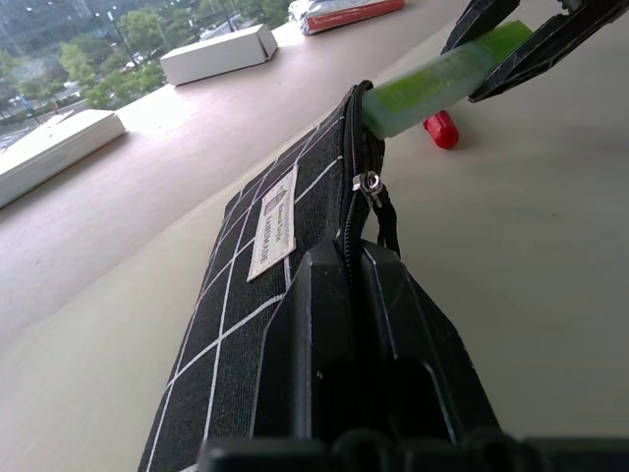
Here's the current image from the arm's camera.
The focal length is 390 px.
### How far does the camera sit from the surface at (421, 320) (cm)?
6.7 centimetres.

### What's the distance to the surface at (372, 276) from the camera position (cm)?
7.5 centimetres.

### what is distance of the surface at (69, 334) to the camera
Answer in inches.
7.7 inches.

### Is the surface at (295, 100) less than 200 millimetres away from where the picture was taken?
No.

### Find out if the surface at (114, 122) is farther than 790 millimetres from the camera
No.

